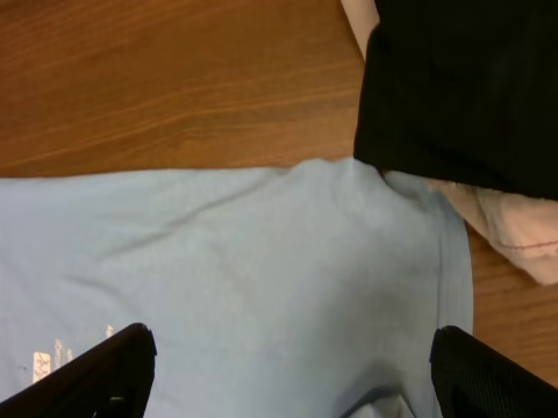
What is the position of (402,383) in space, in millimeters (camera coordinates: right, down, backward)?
(84, 119, -253)

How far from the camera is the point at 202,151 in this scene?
12.00 inches

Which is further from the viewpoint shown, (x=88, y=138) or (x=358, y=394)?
(x=88, y=138)

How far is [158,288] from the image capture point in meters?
0.302

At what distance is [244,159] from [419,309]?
16.8 cm

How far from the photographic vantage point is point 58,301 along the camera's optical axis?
323mm

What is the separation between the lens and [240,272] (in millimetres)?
287

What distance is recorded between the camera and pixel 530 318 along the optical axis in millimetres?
238

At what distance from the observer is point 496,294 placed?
0.244 metres

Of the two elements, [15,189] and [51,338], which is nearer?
[51,338]

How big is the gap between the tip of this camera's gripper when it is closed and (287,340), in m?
0.189

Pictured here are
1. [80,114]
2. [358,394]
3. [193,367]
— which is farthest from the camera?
[80,114]

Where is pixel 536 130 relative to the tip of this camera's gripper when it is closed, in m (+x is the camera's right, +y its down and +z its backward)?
(0.107, -0.068, -0.062)

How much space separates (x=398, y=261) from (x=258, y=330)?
4.45 inches

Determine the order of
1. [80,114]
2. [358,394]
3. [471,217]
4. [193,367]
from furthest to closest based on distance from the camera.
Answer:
[80,114], [193,367], [358,394], [471,217]

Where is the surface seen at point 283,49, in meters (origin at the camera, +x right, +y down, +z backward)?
(0.003, -0.126, -0.297)

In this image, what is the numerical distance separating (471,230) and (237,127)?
188 mm

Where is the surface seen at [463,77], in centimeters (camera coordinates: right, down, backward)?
(8.4, -6.0, -16.8)

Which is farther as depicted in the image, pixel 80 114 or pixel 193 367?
pixel 80 114

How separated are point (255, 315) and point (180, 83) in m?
0.198

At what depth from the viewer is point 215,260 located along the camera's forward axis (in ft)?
0.961

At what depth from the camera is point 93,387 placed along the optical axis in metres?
0.069

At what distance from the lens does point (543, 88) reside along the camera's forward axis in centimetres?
15.8

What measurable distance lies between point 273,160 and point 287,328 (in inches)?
4.92

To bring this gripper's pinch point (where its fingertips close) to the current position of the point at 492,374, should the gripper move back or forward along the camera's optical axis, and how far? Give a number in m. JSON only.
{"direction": "back", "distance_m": 0.028}

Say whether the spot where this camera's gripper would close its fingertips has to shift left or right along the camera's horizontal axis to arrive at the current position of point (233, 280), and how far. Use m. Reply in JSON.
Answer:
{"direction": "left", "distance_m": 0.038}
